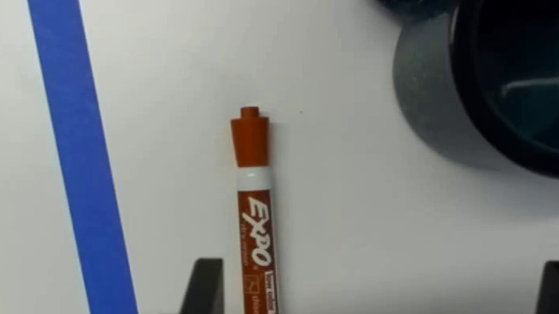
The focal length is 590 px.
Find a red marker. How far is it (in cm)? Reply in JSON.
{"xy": [255, 208], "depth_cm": 27.6}
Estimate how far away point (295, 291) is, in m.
0.296
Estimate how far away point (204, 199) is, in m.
0.289
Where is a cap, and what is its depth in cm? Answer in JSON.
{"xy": [251, 122], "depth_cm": 27.3}
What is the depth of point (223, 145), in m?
0.286
